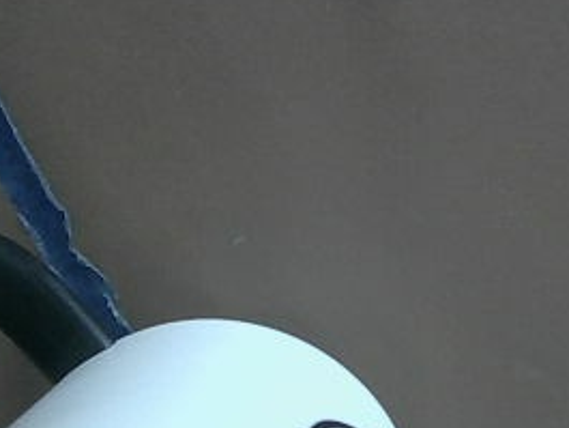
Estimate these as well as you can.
Q: Depth check: which is nearer the camera, point <559, 203> or point <80, 426>?
A: Point <80, 426>
Q: what's the real distance point <172, 3> to point <542, 112>
A: ~79 millimeters
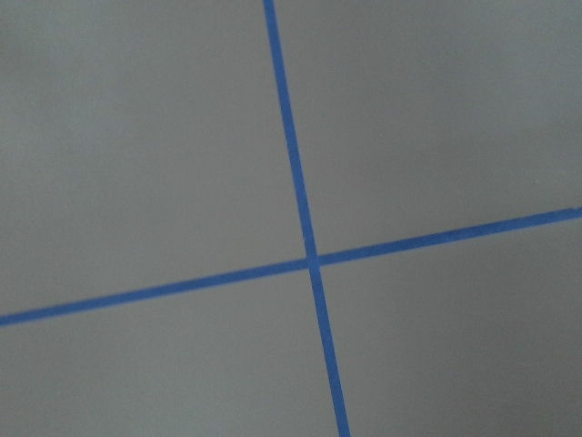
Q: what's the real distance point <373, 79> to point <467, 187>
A: ~131 millimeters
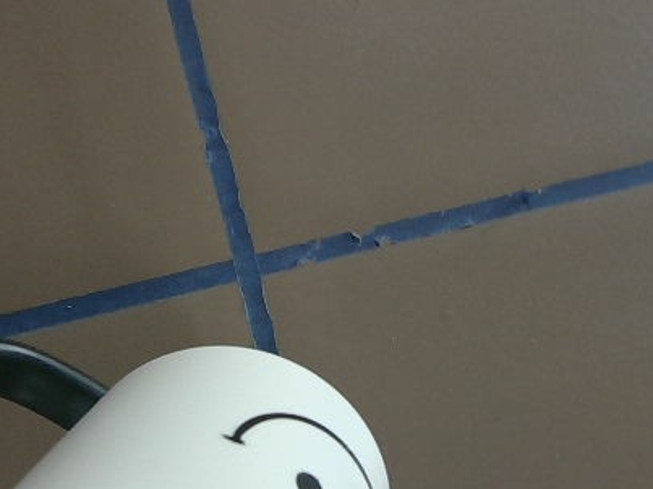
Q: what's the real distance point <475, 0> to point <439, 323>
A: ~150 millimeters
